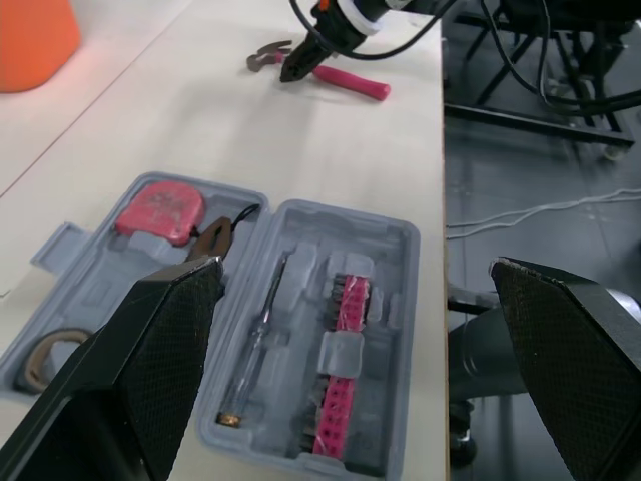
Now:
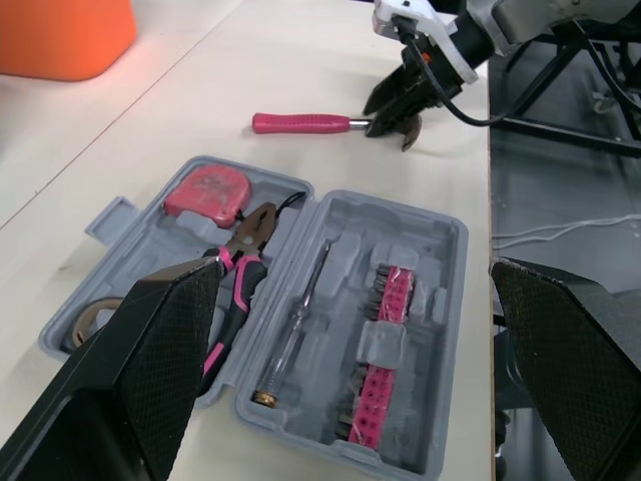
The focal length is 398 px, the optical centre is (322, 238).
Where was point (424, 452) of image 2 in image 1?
[385, 456]
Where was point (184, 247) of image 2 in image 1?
[140, 269]
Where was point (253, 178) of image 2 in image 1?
[206, 193]
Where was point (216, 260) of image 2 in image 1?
on the gripper
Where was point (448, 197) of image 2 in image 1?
[400, 200]
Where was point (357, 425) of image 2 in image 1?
[320, 436]
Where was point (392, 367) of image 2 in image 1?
[351, 376]
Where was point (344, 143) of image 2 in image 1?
[297, 150]
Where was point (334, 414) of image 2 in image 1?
[298, 427]
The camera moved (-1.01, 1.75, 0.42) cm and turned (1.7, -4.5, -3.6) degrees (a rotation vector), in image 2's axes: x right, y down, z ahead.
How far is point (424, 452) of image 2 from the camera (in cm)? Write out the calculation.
Same point in image 1: (385, 456)
Lens distortion: small
Corrected for the turn = (385, 456) rotated by (-1.7, 4.5, 3.6) degrees = (404, 480)
Disparity in y = 480 - 452 = 28 px
Pixels from centre = 480 - 238 = 242 px
Depth = (focal length * move down - pixels from centre * move ahead) / disparity = (398 * 1.75 - 242 * 0.42) / 28 = (696.5 - 101.64) / 28 = 594.86 / 28 = 21.2 cm
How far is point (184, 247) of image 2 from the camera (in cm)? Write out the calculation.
Same point in image 1: (140, 269)
Lens distortion: small
Corrected for the turn = (140, 269) rotated by (-1.7, 4.5, 3.6) degrees = (174, 270)
Disparity in y = 270 - 247 = 23 px
Pixels from centre = 270 - 238 = 32 px
Depth = (focal length * move down - pixels from centre * move ahead) / disparity = (398 * 1.75 - 32 * 0.42) / 23 = (696.5 - 13.44) / 23 = 683.06 / 23 = 29.7 cm
